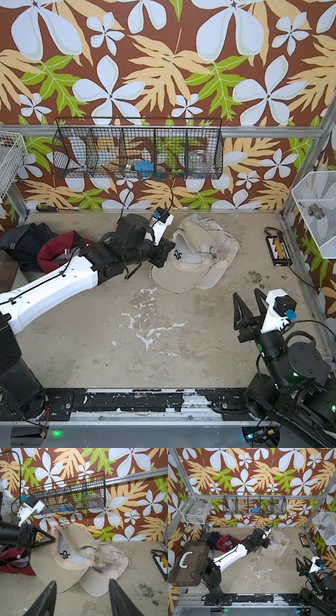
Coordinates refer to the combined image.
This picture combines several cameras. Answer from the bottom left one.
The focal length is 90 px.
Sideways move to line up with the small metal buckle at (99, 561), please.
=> Right 60 mm.
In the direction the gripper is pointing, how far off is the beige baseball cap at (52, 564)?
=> 177 mm.
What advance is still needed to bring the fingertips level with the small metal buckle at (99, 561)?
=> 195 mm.
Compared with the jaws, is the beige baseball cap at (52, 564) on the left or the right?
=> Left.
